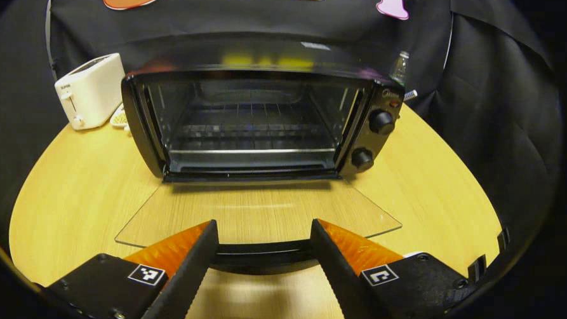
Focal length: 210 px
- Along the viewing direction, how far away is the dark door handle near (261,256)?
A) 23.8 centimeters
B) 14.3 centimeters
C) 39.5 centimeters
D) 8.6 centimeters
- B
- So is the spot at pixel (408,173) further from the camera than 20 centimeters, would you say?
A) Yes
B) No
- A
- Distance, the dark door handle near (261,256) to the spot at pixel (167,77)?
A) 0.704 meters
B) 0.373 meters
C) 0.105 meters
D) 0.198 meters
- D
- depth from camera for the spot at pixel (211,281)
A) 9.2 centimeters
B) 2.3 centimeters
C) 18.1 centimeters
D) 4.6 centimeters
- C
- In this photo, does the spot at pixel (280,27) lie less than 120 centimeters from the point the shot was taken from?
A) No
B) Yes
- B
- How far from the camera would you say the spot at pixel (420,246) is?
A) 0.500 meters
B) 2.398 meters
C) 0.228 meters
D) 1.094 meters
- C
